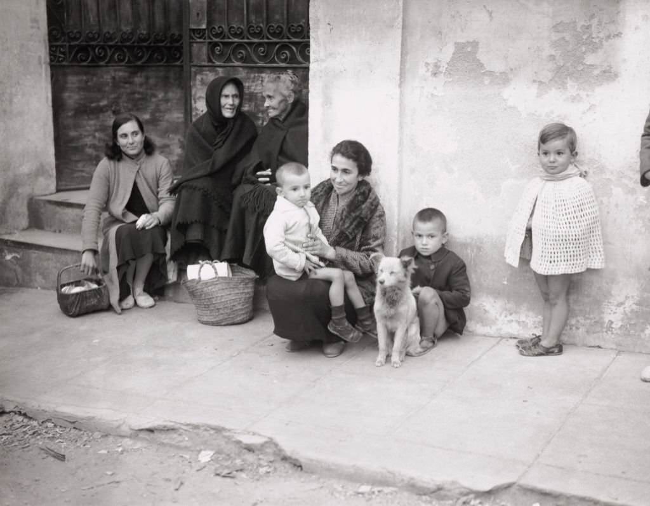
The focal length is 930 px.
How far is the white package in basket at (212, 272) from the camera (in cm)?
630.5
